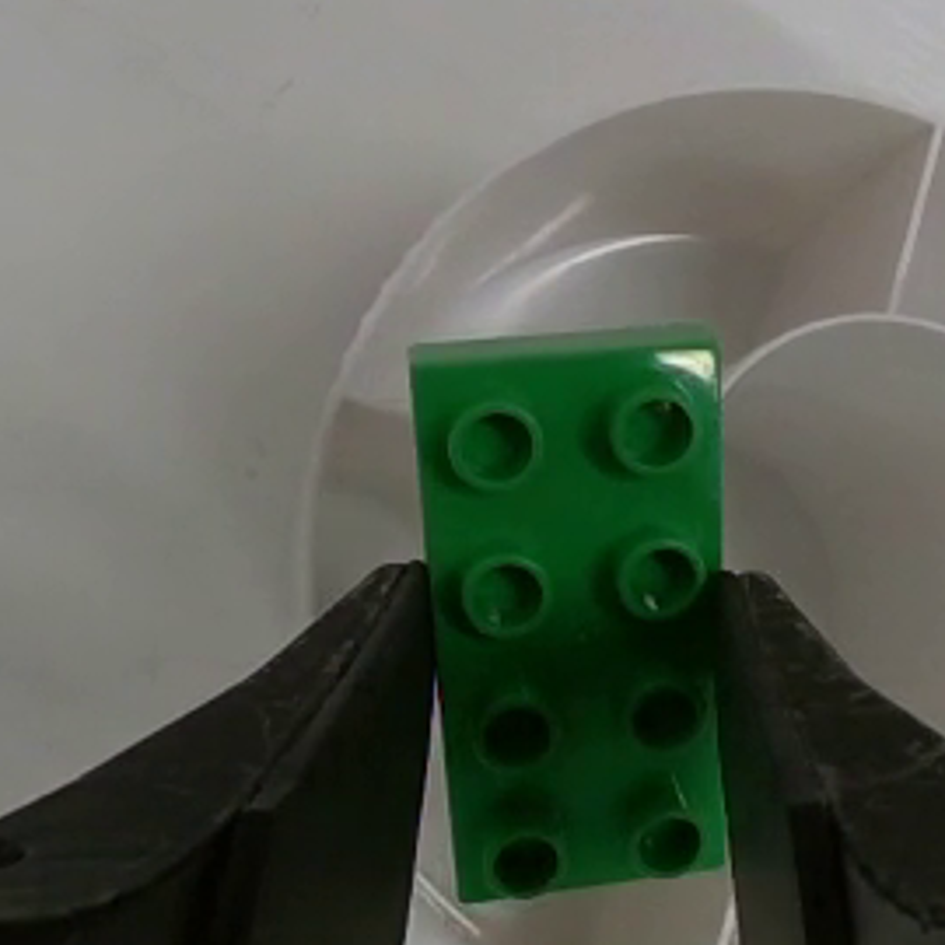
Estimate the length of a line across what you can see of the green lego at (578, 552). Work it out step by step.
Real size ≈ 6.1 cm
Endpoints: (562, 337), (604, 885)
Size in the image = √((604 − 562)² + (885 − 337)²) = 550 px
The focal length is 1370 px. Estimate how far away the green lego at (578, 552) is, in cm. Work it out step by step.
Distance = focal length × real size / size in the image = 1370 × 6.1 / 550 = 15.2 cm
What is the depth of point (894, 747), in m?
0.09
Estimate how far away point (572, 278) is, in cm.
27.2
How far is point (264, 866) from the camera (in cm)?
7.9
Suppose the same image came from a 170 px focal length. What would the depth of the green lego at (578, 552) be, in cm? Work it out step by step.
Distance = focal length × real size / size in the image = 170 × 6.1 / 550 = 1.9 cm
